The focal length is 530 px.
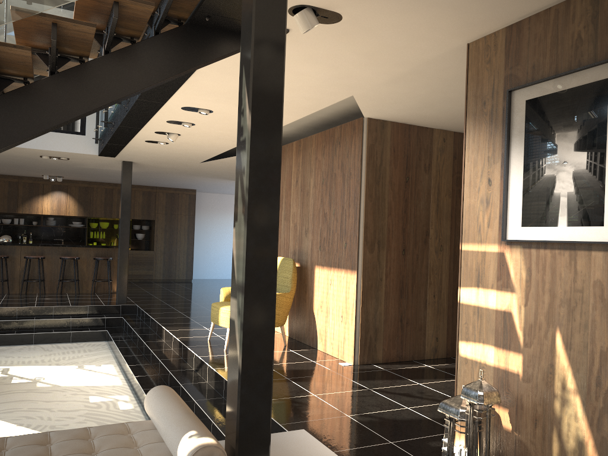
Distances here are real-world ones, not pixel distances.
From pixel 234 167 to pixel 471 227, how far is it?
24.2 feet

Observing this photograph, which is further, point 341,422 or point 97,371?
point 97,371

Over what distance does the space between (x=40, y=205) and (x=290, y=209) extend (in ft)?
30.2

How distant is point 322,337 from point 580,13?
448cm

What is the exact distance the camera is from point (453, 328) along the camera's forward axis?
6.29 metres

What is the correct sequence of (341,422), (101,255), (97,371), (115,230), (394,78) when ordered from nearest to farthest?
(341,422) → (394,78) → (97,371) → (101,255) → (115,230)

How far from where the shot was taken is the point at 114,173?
12106mm

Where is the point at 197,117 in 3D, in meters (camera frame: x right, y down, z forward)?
(-1.22, -1.35, 6.03)

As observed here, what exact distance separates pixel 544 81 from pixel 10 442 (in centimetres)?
335

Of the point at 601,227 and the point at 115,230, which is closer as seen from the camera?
the point at 601,227

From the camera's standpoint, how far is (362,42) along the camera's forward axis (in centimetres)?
358

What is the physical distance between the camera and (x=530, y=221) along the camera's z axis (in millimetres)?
2988

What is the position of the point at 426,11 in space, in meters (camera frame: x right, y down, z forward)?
(0.72, -1.31, 3.07)

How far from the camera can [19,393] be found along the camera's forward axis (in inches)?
238

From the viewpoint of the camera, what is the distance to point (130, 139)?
756 cm

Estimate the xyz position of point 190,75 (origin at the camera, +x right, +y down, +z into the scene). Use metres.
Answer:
(-0.96, -1.34, 4.42)

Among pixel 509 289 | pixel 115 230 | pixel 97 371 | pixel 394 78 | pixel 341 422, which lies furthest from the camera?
pixel 115 230

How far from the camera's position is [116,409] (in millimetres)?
5594

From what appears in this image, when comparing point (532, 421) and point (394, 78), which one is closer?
point (532, 421)

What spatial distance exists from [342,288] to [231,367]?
136 inches

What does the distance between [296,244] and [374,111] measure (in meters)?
2.32

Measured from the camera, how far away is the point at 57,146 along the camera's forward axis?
901 centimetres

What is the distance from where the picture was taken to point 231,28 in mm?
3394
